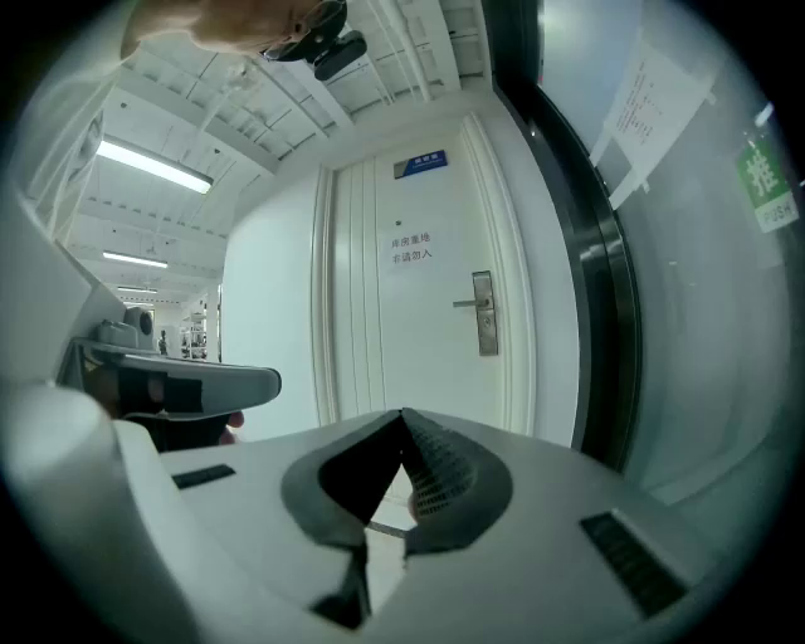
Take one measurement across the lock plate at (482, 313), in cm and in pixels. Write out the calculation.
Physical span ~ 33.3 cm
Edge pixels: (481, 271), (490, 355)
Span in the image = sqrt((490 - 481)**2 + (355 - 271)**2) = 84 px
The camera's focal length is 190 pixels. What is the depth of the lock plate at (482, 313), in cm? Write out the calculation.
Depth = focal length * physical span / span in the image = 190 * 33.3 / 84 = 75.3 cm
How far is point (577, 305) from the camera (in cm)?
54.4
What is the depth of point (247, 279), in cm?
125.6
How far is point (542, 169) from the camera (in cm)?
58.1
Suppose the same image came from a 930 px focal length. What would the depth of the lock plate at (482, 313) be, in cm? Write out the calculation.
Depth = focal length * physical span / span in the image = 930 * 33.3 / 84 = 368.7 cm
